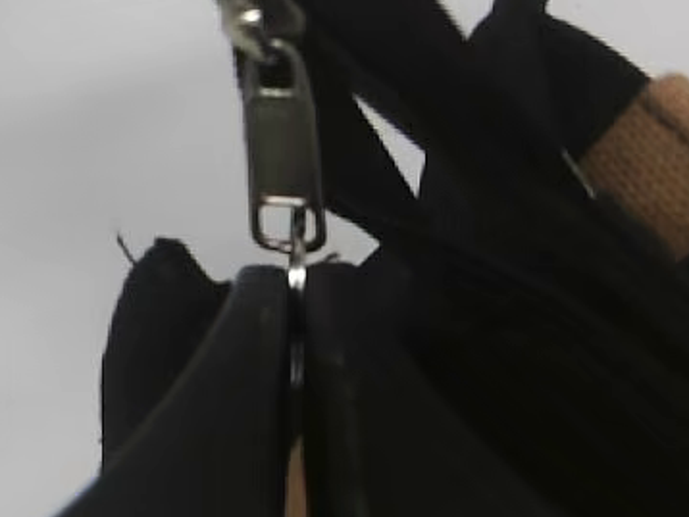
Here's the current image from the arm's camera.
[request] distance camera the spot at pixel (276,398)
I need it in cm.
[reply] It's roughly 9.0 centimeters from the lens.
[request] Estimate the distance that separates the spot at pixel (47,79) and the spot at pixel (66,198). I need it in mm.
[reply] I get 51 millimeters.
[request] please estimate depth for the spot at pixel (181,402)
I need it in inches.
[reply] Its depth is about 3.5 inches.
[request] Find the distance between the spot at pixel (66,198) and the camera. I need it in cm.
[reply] About 33.0 centimeters from the camera.
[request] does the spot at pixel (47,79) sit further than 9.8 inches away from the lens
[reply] yep
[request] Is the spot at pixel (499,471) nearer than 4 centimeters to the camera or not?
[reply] nope
